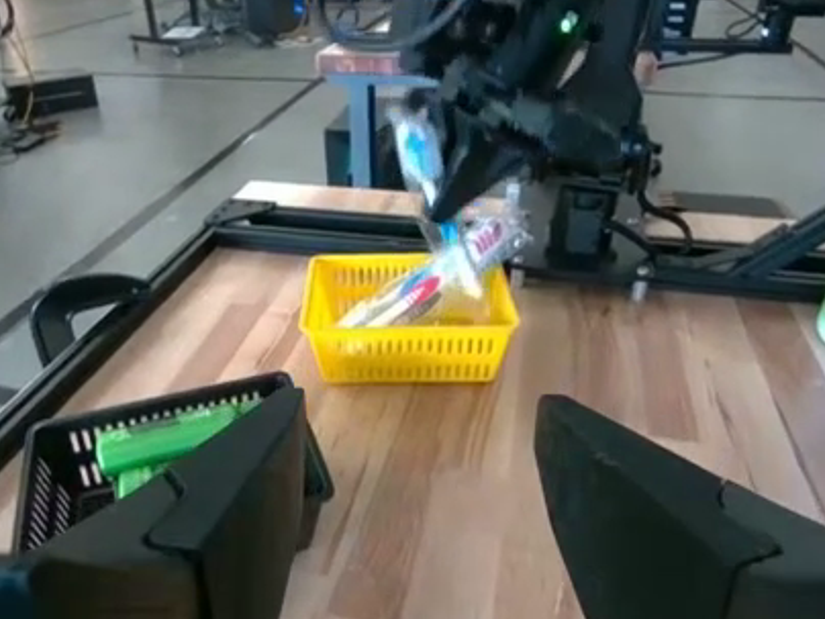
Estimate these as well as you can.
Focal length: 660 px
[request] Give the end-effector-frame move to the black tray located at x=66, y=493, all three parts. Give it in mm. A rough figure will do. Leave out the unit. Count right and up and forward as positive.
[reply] [-188, -175, 235]
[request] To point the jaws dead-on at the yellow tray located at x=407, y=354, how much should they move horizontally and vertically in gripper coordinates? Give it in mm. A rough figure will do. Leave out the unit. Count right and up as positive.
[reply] [19, -128]
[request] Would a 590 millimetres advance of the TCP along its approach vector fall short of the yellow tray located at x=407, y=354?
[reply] No.
